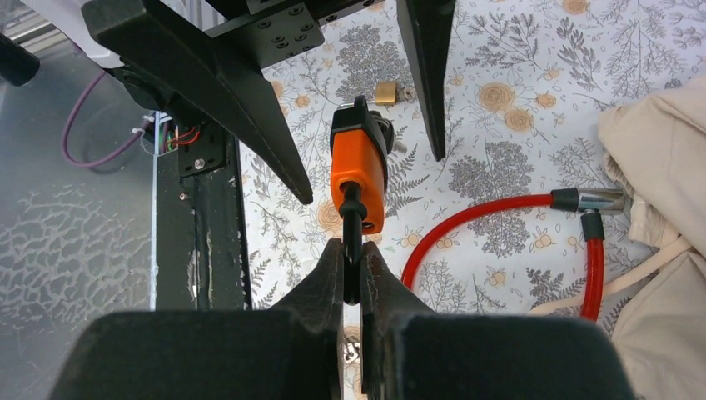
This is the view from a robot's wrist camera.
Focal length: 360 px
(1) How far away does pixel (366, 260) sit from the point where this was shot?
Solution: Approx. 11.7 centimeters
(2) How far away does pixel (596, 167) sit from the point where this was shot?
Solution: Approx. 37.1 centimeters
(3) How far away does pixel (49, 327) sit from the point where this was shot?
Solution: Approx. 46.8 centimeters
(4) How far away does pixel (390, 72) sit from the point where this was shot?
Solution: Approx. 47.6 centimeters
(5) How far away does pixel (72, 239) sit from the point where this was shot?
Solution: Approx. 51.0 centimeters
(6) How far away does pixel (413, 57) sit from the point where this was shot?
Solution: Approx. 15.1 centimeters
